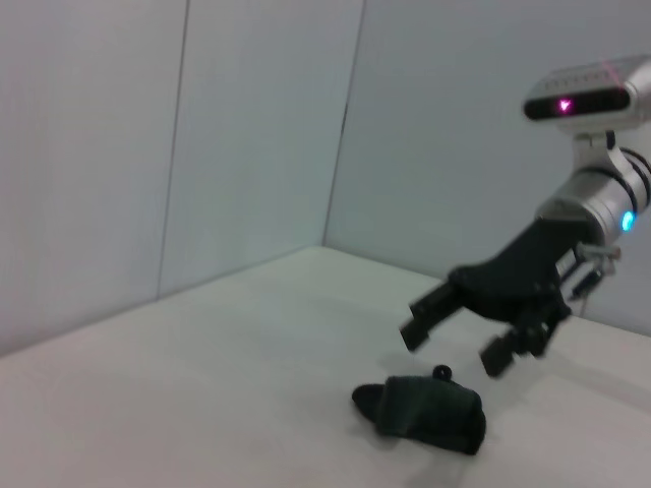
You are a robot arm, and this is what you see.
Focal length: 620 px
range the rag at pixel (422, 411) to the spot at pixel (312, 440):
8 cm.
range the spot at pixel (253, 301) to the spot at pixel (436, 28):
46 cm.
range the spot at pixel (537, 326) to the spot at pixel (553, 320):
2 cm.
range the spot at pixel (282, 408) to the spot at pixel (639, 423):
33 cm.
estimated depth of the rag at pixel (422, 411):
46 cm.
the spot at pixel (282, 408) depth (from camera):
49 cm.
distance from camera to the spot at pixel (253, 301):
70 cm.
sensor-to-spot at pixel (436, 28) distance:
86 cm.
